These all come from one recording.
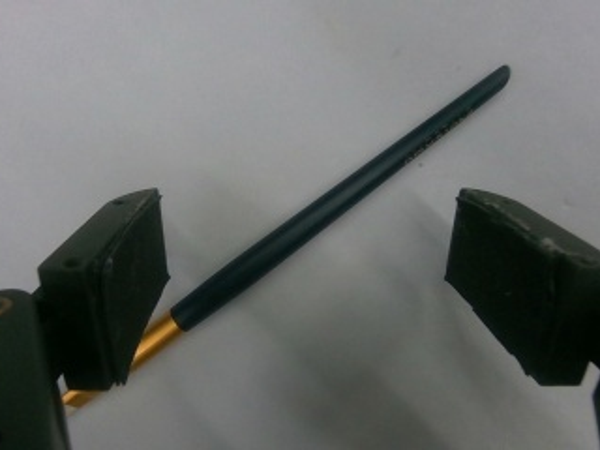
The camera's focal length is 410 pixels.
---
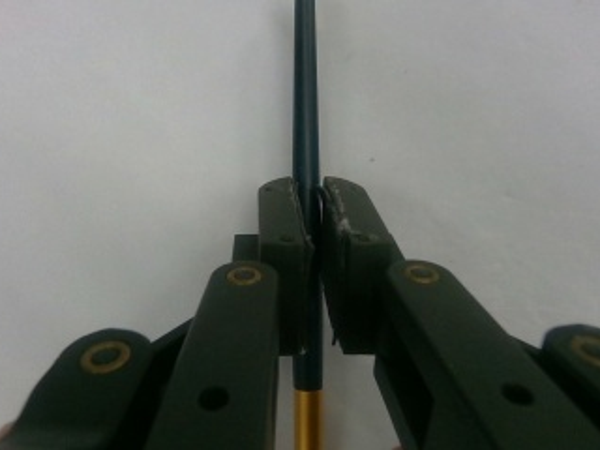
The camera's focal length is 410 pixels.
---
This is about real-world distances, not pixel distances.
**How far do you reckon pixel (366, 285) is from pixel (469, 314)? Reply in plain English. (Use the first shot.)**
Straight line: 28 millimeters.

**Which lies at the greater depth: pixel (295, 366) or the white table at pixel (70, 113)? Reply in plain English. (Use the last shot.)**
That's the white table at pixel (70, 113).

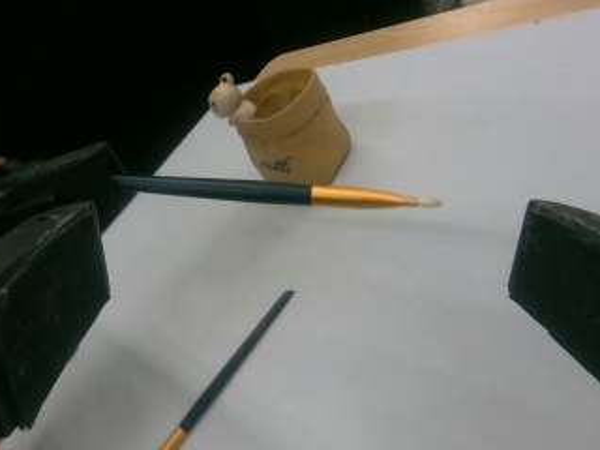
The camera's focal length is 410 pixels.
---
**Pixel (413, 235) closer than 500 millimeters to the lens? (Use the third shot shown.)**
yep

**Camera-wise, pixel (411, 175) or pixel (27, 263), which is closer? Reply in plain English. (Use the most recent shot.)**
That's pixel (27, 263).

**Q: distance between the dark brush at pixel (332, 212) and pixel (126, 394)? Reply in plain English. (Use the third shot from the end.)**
It's about 73 millimeters.

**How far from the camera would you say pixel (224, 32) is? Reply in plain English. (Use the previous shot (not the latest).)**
About 122 millimeters from the camera.

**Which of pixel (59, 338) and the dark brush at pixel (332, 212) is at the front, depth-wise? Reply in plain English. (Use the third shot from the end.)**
pixel (59, 338)

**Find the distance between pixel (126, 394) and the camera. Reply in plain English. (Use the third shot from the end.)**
Close to 105 millimeters.

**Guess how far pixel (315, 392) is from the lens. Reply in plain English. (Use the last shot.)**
I'd estimate 220 millimeters.

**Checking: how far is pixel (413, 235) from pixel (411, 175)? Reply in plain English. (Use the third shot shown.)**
Looks like 56 millimeters.

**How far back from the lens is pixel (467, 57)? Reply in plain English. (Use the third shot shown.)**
Estimated at 355 millimeters.

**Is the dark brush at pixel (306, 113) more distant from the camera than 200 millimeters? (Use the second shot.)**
nope

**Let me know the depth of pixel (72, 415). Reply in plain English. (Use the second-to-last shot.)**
The depth is 47 millimeters.

